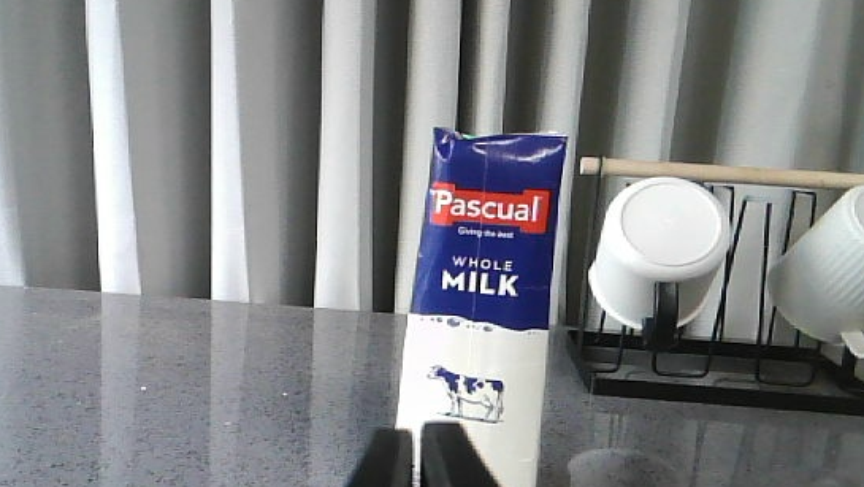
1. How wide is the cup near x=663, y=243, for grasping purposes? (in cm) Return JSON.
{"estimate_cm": 8.5}
